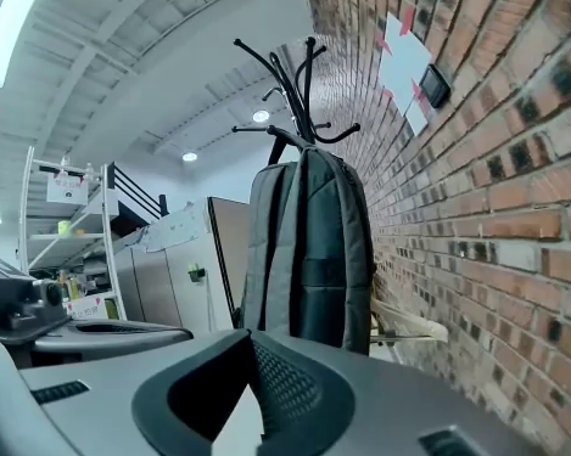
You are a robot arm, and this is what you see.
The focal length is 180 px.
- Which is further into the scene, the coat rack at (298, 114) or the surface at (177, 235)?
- The surface at (177, 235) is deeper.
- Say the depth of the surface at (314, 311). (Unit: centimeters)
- 25.6 cm from the camera.
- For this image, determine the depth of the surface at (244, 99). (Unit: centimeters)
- Looks like 448.1 cm.
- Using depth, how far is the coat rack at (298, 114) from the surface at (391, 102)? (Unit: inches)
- Close to 18.2 in.
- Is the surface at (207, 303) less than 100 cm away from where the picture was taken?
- no
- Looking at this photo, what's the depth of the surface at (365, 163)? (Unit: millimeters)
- Depth: 1276 mm.
